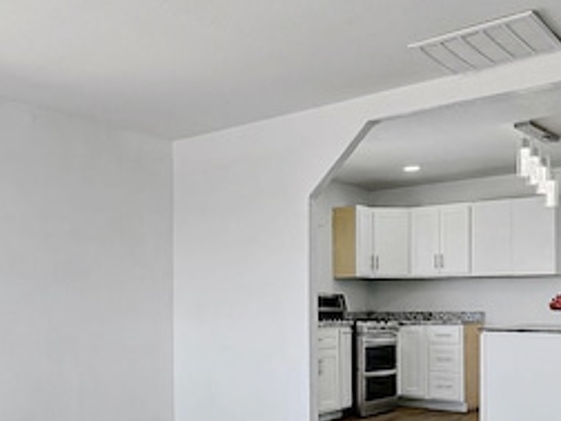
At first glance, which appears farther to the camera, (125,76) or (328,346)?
(328,346)

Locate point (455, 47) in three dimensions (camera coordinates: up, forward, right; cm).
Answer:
(85, 412, 89)

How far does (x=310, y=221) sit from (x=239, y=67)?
4.53 feet

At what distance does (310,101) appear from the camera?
509 cm

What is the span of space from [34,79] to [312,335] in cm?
265

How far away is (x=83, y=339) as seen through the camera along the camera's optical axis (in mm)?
4882

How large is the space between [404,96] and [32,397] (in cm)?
325

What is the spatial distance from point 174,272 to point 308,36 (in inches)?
104

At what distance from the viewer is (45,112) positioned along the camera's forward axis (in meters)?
4.86

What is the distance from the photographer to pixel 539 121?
601cm

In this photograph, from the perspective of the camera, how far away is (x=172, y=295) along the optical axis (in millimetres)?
5789

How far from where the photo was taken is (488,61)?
14.4ft

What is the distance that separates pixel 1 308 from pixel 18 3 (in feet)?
6.80

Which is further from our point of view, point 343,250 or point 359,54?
point 343,250

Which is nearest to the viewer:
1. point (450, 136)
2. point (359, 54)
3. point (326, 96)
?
point (359, 54)

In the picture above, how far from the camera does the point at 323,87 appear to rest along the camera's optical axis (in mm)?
4785

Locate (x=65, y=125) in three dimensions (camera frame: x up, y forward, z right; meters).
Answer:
(0.64, 5.00, -1.61)

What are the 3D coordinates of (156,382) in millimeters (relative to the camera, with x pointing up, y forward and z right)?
(-1444, 5517, -1040)

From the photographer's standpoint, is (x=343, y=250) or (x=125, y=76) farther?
(x=343, y=250)

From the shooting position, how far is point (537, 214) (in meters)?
7.58

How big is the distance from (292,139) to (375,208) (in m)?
3.27

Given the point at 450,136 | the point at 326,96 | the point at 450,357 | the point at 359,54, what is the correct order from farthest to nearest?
1. the point at 450,357
2. the point at 450,136
3. the point at 326,96
4. the point at 359,54

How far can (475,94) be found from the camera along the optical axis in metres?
4.65
